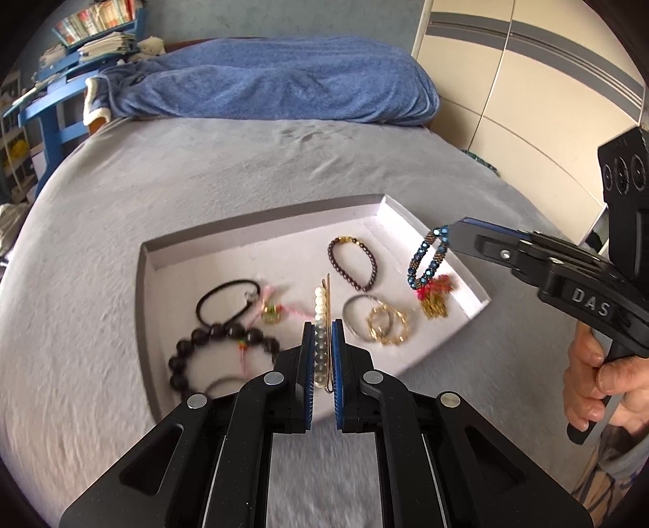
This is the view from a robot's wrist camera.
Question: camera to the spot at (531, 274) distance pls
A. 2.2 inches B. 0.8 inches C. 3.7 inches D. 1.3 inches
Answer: C

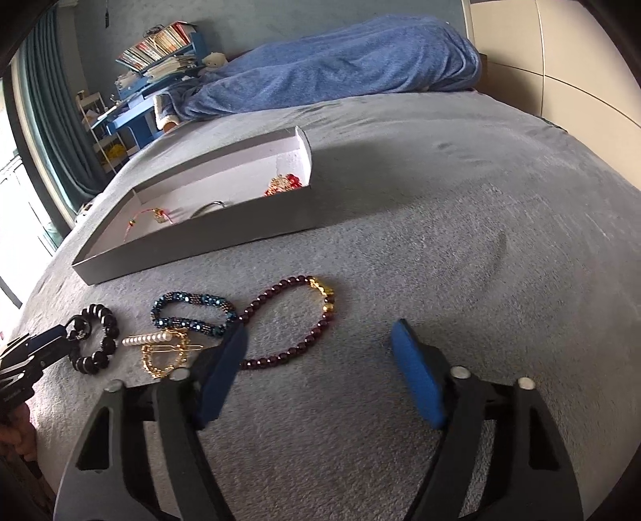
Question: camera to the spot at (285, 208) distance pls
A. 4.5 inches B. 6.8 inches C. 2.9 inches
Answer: B

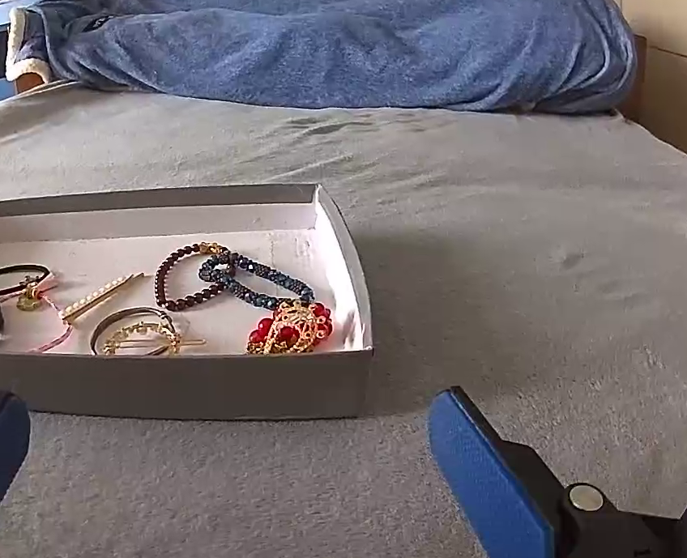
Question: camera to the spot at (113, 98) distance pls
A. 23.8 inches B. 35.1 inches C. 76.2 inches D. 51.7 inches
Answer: B

